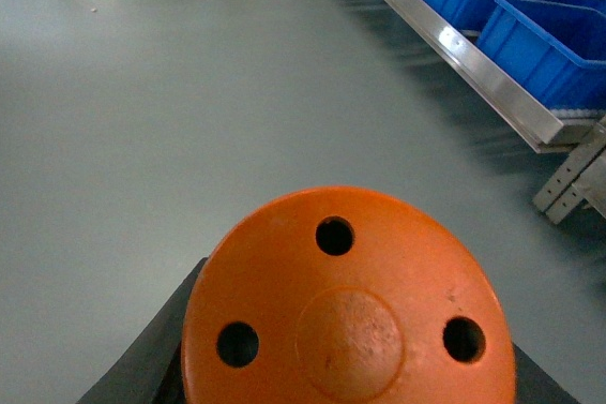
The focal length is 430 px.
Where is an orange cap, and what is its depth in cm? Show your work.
Position in the image: (338, 297)
Opposite edges: (191, 296), (495, 296)
Size in pixels = 495 − 191 = 304 px
True size ≈ 5.3 cm
Depth = focal length × true size ÷ size in pixels = 430 × 5.3 ÷ 304 = 7.5 cm
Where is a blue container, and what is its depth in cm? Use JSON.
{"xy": [549, 45], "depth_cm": 118.5}
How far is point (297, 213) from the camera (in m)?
0.073
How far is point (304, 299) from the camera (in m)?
0.075
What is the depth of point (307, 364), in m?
0.073
